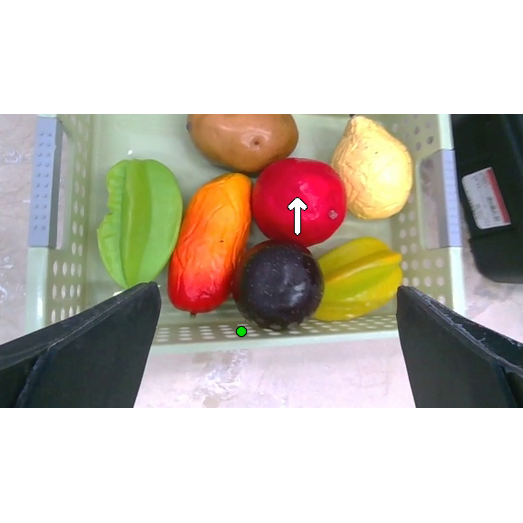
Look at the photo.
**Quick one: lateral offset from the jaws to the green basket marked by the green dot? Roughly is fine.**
3 cm to the left

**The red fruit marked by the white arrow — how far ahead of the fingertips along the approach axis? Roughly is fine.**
approx. 13 cm

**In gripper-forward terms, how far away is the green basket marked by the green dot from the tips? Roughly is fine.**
approx. 5 cm

